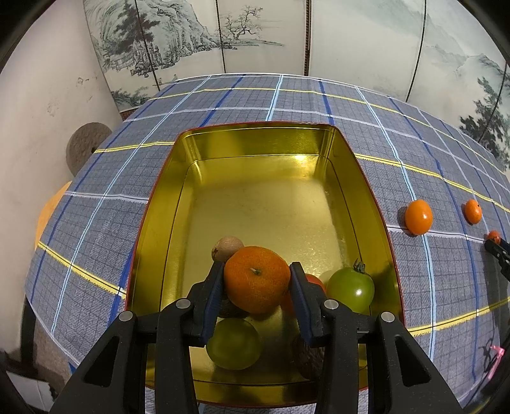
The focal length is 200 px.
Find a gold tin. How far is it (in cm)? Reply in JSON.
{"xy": [255, 135], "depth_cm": 20.5}
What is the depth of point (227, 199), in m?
0.199
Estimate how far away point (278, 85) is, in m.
0.379
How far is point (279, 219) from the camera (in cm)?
18.4
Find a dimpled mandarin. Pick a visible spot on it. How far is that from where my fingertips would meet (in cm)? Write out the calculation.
Where the fingertips would meet: pixel (254, 266), depth ≈ 13.1 cm
Dimpled mandarin: pixel (257, 279), depth ≈ 9.9 cm
Ahead = object depth - fingertip depth = 9.9 - 13.1 = -3.2 cm
Right of the fingertips ≈ 0.1 cm
Down from the fingertips ≈ -0.1 cm
Total distance = √(ahead² + right² + down²) = √((-3.2)² + 0.1² + (-0.1)²) = 3.2 cm
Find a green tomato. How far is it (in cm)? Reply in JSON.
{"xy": [351, 290], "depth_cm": 11.3}
